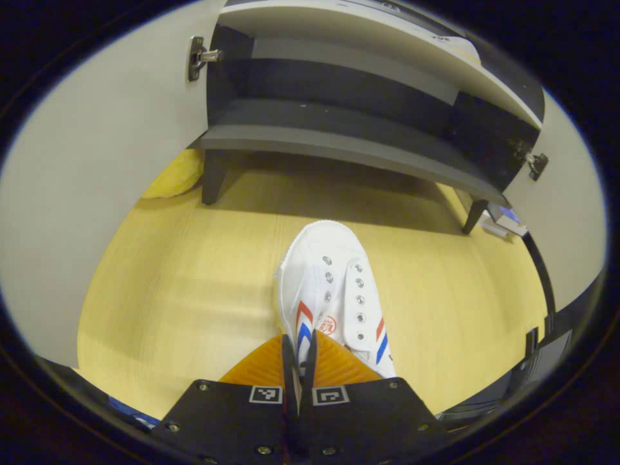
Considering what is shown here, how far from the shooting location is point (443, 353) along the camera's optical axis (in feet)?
0.582

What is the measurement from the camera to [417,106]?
0.306 meters

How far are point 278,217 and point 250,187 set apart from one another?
8.4 cm

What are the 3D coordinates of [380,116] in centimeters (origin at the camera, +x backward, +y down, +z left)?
(-33.6, -26.3, -14.4)

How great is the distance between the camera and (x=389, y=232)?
0.970 ft

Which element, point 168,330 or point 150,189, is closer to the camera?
point 168,330

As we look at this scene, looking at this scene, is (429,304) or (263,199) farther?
(263,199)

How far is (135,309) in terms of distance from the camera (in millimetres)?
170

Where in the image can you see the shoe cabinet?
(351, 139)

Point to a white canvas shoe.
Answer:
[331,285]

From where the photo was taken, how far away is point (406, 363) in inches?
6.78

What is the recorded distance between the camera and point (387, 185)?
0.373m

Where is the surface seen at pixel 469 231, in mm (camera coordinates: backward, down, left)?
(-321, -3, -318)

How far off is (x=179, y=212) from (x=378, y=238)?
0.984 ft

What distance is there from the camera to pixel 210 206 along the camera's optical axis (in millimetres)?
282

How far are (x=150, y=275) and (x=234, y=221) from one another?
0.145m

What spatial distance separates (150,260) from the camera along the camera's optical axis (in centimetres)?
21.6

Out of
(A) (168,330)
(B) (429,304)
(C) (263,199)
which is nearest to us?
(A) (168,330)

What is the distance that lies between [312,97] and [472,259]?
17.71 inches
